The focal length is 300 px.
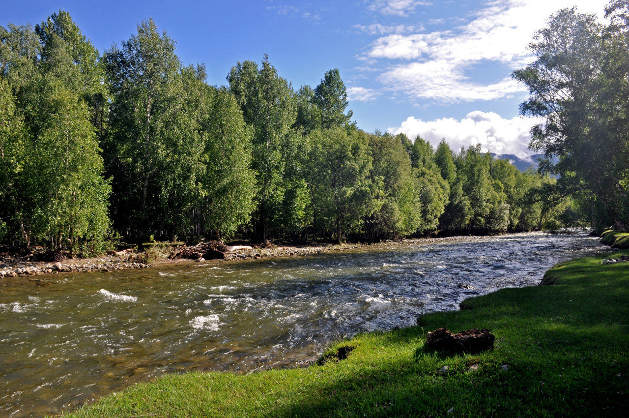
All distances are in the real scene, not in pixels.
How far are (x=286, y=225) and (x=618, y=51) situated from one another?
138ft

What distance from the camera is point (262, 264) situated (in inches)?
1216

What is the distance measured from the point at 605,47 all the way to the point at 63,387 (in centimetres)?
4625

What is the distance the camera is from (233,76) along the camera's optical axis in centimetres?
6303

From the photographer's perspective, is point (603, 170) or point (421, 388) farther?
point (603, 170)

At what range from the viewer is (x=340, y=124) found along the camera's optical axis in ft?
241

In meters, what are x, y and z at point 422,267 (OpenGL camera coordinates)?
(10.37, -5.62, -29.16)

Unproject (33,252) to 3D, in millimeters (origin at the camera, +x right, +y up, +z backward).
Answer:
(-24946, -3856, -27016)

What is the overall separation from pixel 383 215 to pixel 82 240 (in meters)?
47.0

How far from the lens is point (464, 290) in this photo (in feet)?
65.2

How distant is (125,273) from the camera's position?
81.6ft

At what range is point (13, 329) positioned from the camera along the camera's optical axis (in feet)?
41.8

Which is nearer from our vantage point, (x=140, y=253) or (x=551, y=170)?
(x=140, y=253)

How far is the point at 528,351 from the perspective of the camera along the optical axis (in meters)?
7.52

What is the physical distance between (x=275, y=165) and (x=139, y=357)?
3834 cm

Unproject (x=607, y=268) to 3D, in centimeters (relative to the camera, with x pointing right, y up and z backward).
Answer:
(1682, -340, -1748)

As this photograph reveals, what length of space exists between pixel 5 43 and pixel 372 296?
203 feet

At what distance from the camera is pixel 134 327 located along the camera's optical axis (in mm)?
13539

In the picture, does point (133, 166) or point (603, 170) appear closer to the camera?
point (603, 170)

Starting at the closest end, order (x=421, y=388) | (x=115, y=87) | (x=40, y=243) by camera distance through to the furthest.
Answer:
(x=421, y=388), (x=40, y=243), (x=115, y=87)

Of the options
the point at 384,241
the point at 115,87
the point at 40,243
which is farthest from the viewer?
the point at 384,241

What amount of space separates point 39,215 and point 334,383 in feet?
94.7

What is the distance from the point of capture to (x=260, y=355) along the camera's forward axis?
1106 cm
